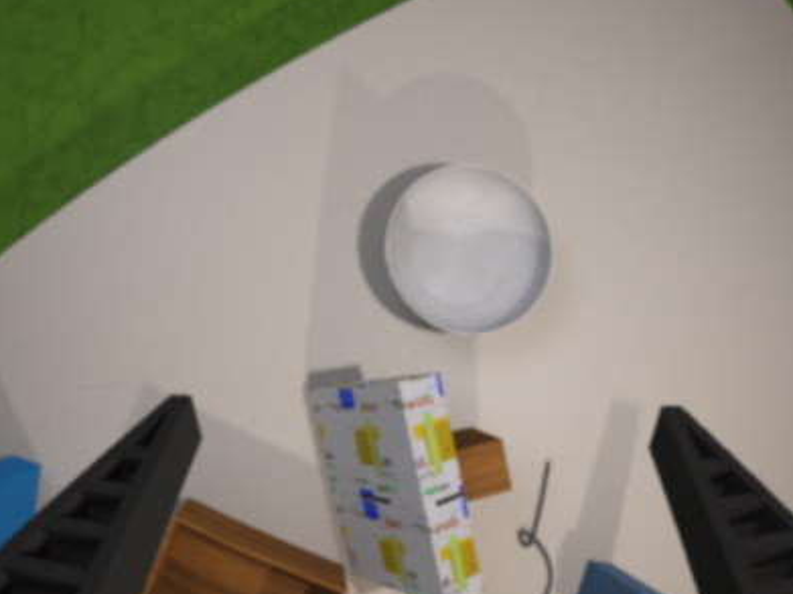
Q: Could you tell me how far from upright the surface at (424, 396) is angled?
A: Approx. 64°.
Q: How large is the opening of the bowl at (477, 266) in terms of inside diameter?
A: Approx. 14.4 cm.
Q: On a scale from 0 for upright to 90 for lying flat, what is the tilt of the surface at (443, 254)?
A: Approx. 90°.
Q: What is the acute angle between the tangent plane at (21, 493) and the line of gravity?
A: Approx. 0°.
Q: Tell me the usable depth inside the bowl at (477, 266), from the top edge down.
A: Approx. 5.1 cm.
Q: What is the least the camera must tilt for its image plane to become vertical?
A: Approx. 80°.
